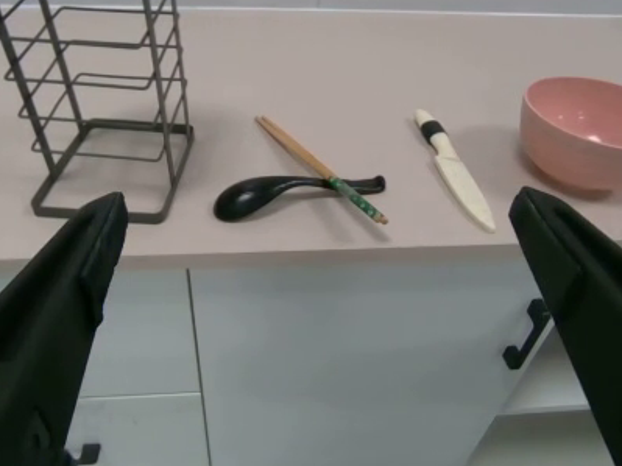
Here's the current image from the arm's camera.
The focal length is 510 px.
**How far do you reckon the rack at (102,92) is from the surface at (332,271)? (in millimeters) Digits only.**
370

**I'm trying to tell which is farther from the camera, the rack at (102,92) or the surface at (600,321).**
rack at (102,92)

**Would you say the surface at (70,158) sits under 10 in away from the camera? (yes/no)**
No.

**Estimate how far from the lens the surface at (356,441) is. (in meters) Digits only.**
0.700

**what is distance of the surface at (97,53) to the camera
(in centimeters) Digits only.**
69.2

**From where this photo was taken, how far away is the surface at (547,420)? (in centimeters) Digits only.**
101.0

